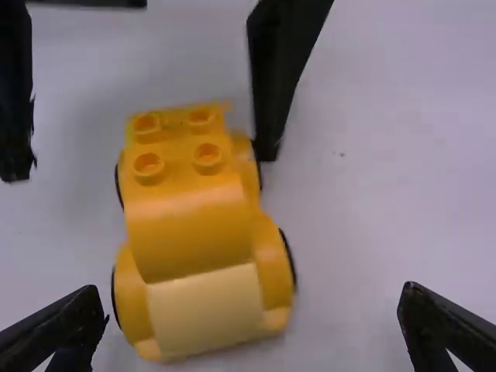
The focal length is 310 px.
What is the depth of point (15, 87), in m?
0.11
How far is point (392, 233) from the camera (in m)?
0.14
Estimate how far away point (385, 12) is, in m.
0.26
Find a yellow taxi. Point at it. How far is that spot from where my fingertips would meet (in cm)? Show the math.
Where the fingertips would meet: pixel (251, 301), depth ≈ 9.5 cm
Yellow taxi: pixel (194, 240), depth ≈ 8.2 cm
Forward = object depth - fingertip depth = 8.2 - 9.5 = -1.3 cm
Right of the fingertips ≈ -1.5 cm
Down from the fingertips ≈ -2.1 cm
Straight-line distance = √(forward² + right² + down²) = √((-1.3)² + (-1.5)² + (-2.1)²) = 2.9 cm
